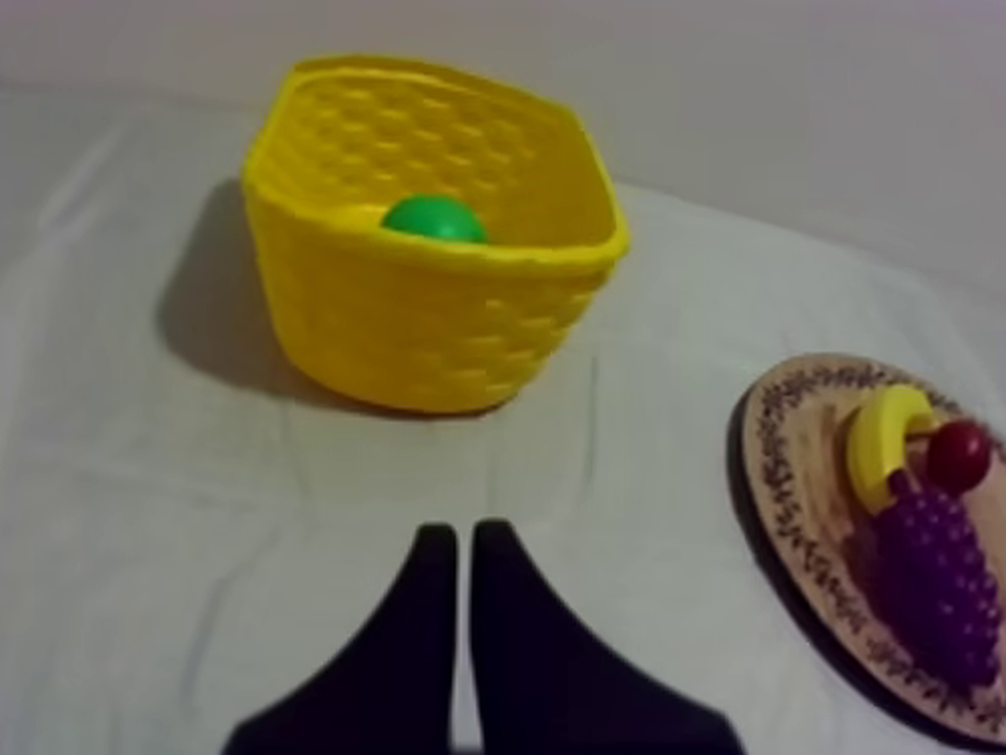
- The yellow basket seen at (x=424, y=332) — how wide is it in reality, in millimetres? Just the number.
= 173
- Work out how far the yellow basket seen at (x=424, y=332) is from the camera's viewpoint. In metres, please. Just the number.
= 0.359
